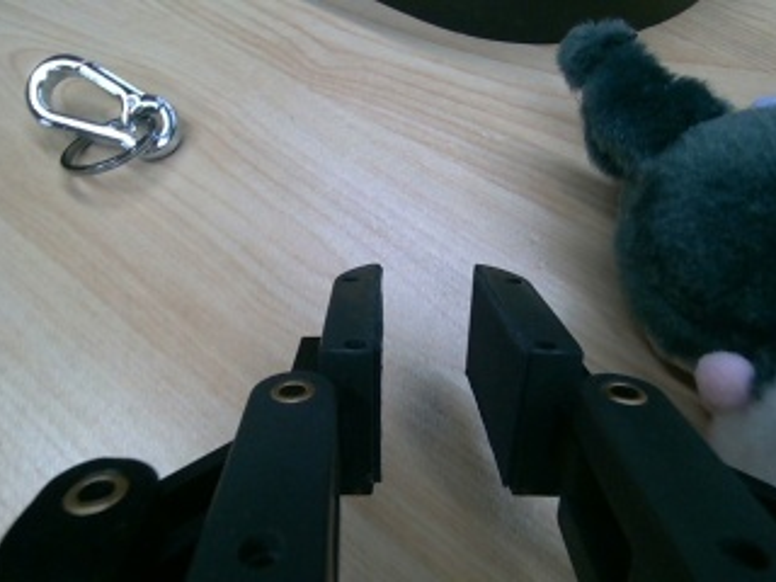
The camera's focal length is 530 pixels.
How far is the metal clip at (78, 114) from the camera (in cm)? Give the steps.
Physical size ≈ 4.5 cm
Edges: (27, 88), (158, 156)
Apparent size = √((158 − 27)² + (156 − 88)²) = 148 px
Depth = focal length × physical size / apparent size = 530 × 4.5 / 148 = 16.1 cm
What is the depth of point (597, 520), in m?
0.065
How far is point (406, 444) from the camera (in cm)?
11.8
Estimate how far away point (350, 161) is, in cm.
15.6
